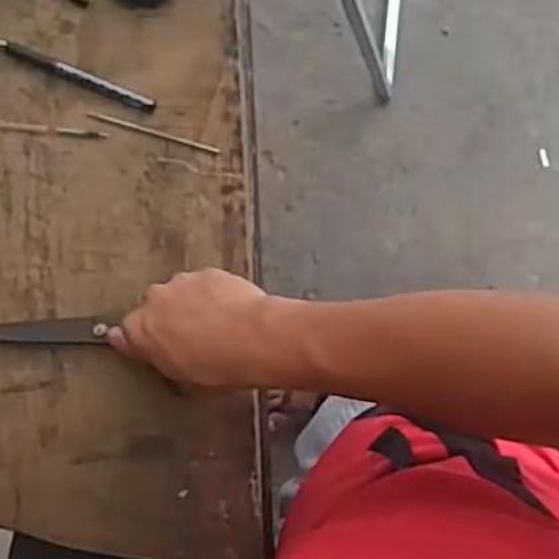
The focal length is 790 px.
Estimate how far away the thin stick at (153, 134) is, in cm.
60.8
